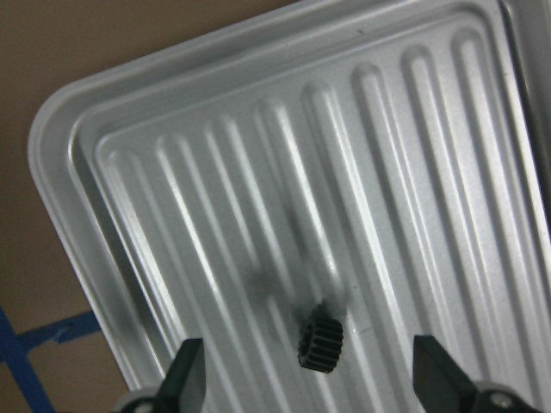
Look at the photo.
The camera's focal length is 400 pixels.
Operator: By how much, and which way, is the small black toothed bearing gear off to the side of the gripper in mm?
Robot: 5 millimetres to the right, approximately.
Operator: up or down, gripper frame, gripper line to the small black toothed bearing gear, how far
(Unit: mm)
Robot: Should be 2 millimetres up.
